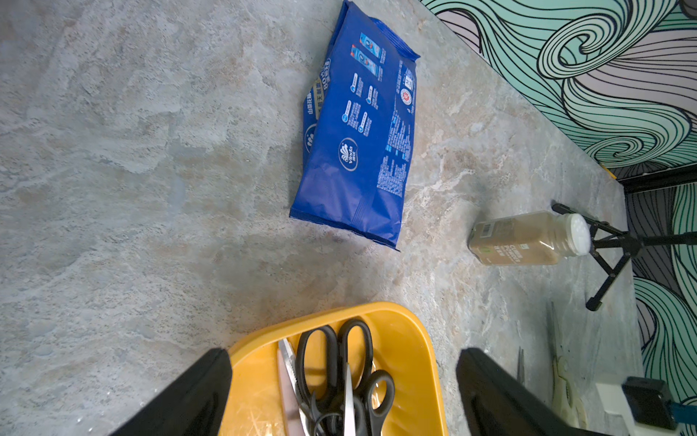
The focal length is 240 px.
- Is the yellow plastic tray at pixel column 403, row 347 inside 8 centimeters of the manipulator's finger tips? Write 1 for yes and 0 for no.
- 0
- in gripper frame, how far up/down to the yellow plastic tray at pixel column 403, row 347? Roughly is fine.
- down 9 centimeters
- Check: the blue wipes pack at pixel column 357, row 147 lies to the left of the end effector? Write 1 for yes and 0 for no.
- 0
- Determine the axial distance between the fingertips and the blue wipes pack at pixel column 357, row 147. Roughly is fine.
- 16 centimeters
